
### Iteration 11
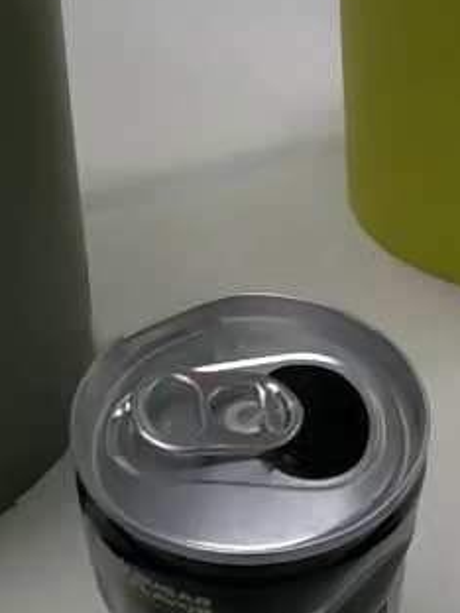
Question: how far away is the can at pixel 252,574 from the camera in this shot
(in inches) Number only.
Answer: 3.7

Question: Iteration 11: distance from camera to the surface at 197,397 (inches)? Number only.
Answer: 4.5


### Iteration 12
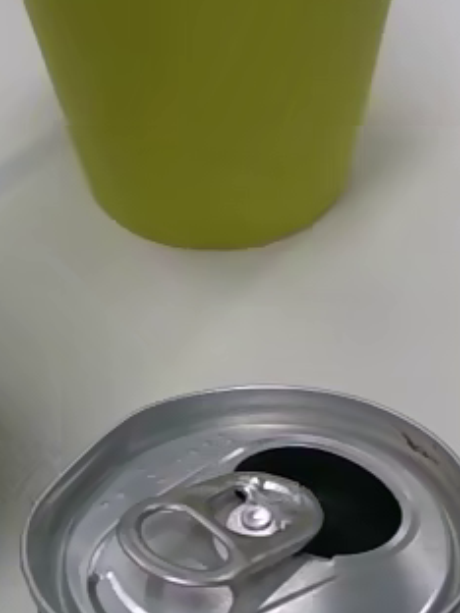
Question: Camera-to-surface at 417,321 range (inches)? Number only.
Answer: 15.1

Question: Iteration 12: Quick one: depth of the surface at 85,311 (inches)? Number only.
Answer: 15.6


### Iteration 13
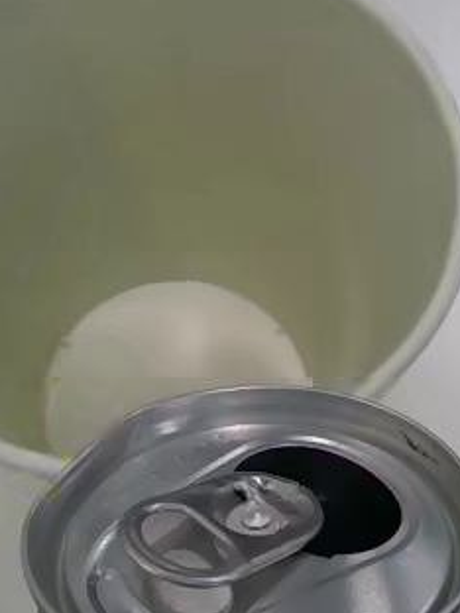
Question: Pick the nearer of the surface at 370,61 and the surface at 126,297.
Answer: surface at 370,61

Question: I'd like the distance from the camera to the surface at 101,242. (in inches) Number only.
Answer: 16.6

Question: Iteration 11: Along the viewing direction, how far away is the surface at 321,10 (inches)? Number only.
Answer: 21.8

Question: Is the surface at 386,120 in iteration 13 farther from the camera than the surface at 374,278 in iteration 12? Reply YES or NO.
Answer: NO


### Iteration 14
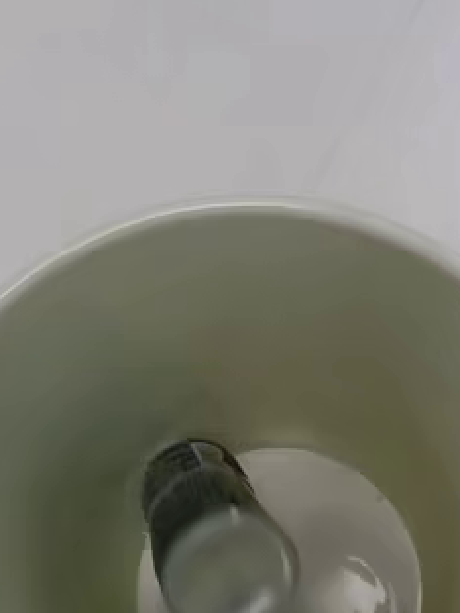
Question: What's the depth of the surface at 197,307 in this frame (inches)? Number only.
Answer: 10.7

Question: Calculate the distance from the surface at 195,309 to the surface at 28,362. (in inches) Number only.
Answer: 2.3

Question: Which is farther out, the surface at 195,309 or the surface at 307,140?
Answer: surface at 307,140

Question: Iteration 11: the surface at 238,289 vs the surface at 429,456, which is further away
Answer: surface at 238,289

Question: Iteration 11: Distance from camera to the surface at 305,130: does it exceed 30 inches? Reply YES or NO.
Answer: NO

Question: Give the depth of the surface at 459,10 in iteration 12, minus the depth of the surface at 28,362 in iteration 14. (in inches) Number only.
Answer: 12.2

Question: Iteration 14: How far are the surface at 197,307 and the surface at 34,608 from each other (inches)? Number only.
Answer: 5.1

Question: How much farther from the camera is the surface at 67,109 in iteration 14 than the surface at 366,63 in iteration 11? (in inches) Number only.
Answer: 10.1

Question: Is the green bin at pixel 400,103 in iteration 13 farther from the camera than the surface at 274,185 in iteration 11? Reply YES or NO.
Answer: NO

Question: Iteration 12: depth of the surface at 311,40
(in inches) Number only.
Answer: 12.8

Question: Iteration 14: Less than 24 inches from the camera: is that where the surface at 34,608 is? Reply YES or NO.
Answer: YES

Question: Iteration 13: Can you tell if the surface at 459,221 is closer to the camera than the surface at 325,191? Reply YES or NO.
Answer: YES

